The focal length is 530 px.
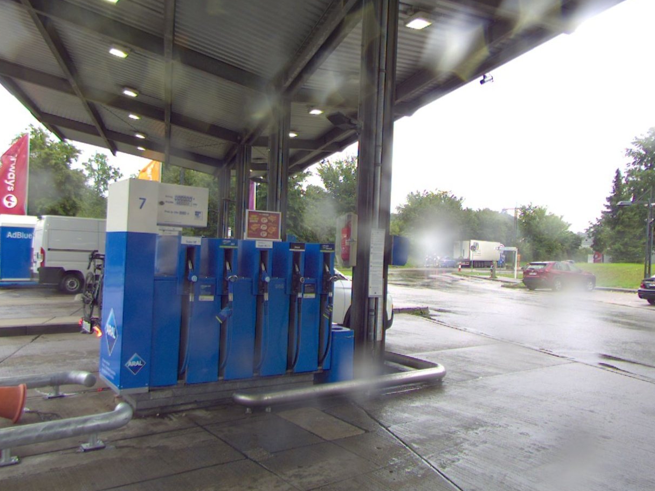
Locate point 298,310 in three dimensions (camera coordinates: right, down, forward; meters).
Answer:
(-0.32, 0.66, 5.59)

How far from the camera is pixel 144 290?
179 inches

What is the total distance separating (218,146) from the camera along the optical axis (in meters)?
20.8

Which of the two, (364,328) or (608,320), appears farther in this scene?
(608,320)

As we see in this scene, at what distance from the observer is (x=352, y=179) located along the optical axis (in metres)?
6.52

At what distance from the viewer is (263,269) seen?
5.24m

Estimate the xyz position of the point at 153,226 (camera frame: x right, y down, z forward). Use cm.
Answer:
(-154, -16, 456)

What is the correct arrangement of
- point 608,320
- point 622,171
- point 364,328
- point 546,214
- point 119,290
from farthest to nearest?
point 546,214 → point 622,171 → point 608,320 → point 364,328 → point 119,290

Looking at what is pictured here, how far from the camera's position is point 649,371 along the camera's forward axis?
24.6ft

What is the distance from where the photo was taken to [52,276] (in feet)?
52.9

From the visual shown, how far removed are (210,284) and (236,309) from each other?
14.2 inches

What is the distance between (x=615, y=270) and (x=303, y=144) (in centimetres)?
3070

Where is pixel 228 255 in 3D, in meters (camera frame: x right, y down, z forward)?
(-0.94, 0.09, 4.95)

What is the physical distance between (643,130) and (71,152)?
5370 cm

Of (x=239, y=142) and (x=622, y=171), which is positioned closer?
(x=239, y=142)

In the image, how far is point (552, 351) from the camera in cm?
837

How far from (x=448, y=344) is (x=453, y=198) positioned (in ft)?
240

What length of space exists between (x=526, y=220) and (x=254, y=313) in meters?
80.8

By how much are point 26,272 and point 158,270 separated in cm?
1605

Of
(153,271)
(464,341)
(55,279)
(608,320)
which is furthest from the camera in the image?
(55,279)

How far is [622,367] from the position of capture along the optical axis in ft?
25.1

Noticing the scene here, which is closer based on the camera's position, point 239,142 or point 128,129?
point 239,142

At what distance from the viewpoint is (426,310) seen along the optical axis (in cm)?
1366
